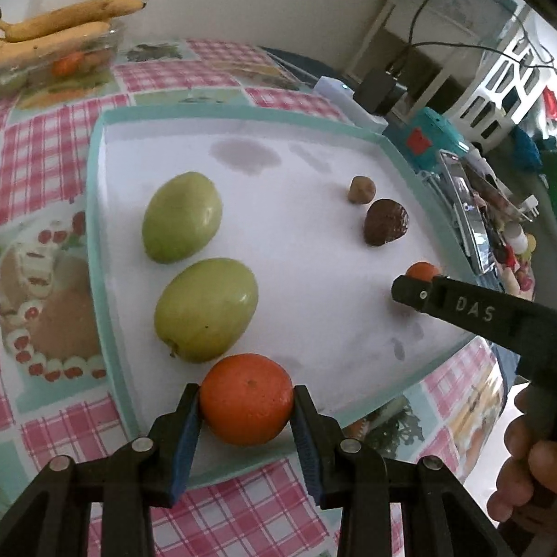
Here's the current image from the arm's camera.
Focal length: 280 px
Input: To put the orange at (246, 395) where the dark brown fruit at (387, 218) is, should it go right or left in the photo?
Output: Right
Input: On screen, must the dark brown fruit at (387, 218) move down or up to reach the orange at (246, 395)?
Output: Down
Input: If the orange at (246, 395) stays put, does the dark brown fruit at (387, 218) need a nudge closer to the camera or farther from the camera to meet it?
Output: Closer
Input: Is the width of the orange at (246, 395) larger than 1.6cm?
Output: Yes
